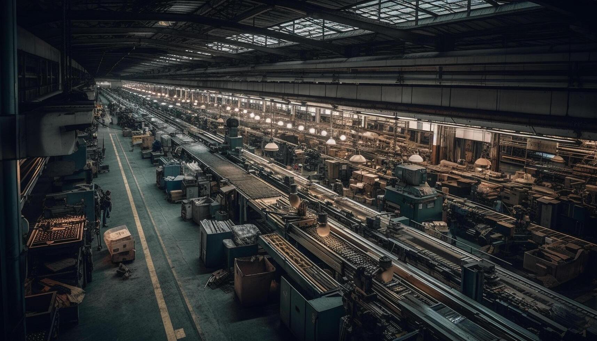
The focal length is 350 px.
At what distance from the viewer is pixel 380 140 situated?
21.5m

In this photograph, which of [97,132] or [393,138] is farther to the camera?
[97,132]

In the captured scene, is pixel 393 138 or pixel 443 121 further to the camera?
pixel 393 138

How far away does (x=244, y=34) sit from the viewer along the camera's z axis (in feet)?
32.0

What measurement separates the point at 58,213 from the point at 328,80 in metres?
7.43

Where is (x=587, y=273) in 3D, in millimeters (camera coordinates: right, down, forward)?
(7065, 2518, 8633)

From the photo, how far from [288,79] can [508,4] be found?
25.5 ft

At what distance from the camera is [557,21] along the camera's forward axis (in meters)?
4.92

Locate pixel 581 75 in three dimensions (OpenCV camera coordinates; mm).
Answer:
(3968, -1328, 4938)

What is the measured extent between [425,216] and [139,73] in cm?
3083

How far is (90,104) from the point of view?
14.3ft

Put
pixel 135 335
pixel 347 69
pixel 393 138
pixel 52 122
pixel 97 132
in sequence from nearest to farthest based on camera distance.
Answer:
pixel 52 122 → pixel 135 335 → pixel 347 69 → pixel 393 138 → pixel 97 132

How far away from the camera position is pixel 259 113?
28391 mm

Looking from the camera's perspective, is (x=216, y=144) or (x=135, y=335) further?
(x=216, y=144)

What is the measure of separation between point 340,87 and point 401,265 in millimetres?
5958

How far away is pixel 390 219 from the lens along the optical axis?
7.32 meters

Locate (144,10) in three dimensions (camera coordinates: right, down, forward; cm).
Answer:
(-329, -341, 751)

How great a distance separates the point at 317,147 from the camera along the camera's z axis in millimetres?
21438

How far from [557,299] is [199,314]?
5787 mm

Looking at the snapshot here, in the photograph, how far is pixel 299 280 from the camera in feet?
18.6

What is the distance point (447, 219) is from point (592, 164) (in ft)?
26.1

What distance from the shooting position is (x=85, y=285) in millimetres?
7582

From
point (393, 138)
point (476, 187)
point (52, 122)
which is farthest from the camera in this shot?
point (393, 138)
